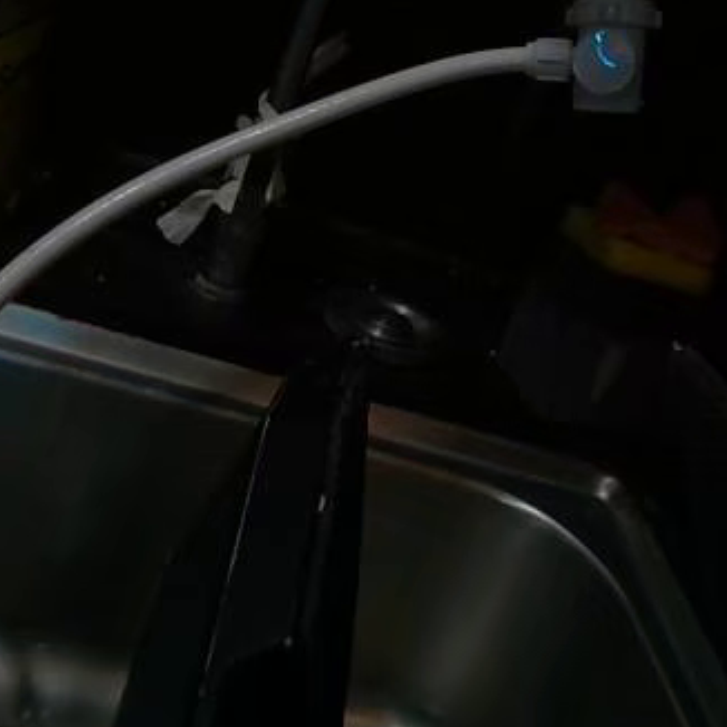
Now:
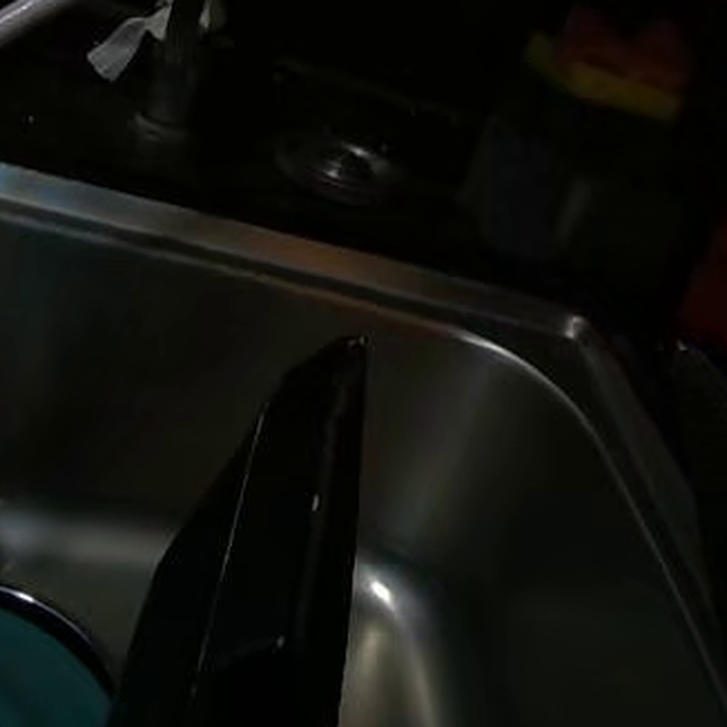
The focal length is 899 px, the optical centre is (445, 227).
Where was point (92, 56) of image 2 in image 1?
[161, 222]
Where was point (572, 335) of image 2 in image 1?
[604, 496]
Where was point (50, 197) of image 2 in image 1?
[115, 354]
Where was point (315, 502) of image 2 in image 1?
on the gripper
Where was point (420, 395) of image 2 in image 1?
[454, 554]
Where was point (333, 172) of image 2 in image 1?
[377, 332]
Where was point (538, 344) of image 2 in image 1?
[572, 506]
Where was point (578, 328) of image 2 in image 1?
[611, 489]
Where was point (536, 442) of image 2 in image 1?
[568, 608]
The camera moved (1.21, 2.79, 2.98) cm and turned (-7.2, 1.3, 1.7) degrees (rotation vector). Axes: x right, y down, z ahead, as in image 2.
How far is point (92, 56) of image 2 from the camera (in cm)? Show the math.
Match in image 1: (161, 222)
Lens distortion: small
Without the rotation = (161, 222) rotated by (7.2, -1.3, -1.7) degrees = (134, 117)
Disparity in y = 117 - 56 = 61 px
Pixels from centre = 117 - 227 = -110 px
Depth = (focal length × move down - pixels from centre × move ahead) / disparity = (899 × 2.79 - (-110) × 2.98) / 61 = (2508.21 - (-327.8)) / 61 = 2836.01 / 61 = 46.5 cm
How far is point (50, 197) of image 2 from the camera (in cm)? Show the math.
Match in image 1: (115, 354)
Lens distortion: small
Without the rotation = (115, 354) rotated by (7.2, -1.3, -1.7) degrees = (97, 251)
Disparity in y = 251 - 197 = 54 px
Pixels from centre = 251 - 227 = 24 px
Depth = (focal length × move down - pixels from centre × move ahead) / disparity = (899 × 2.79 - 24 × 2.98) / 54 = (2508.21 - 71.52) / 54 = 2436.69 / 54 = 45.1 cm
